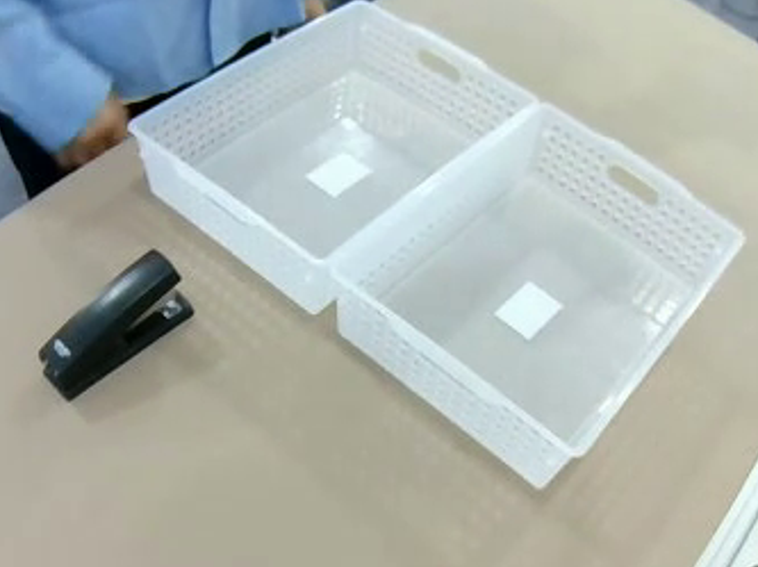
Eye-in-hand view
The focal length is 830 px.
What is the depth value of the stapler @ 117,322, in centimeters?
56.1 centimetres from the camera.

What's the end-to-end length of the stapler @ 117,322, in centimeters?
I make the stapler @ 117,322 about 11.6 centimetres.

